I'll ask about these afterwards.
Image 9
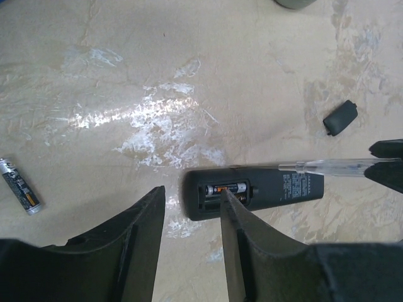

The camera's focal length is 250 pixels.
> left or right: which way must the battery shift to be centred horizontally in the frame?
right
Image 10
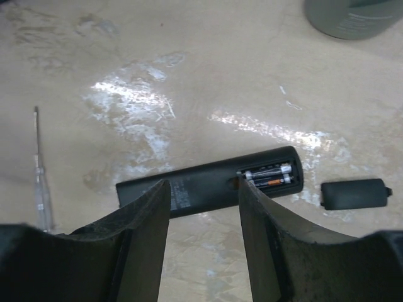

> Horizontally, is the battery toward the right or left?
right
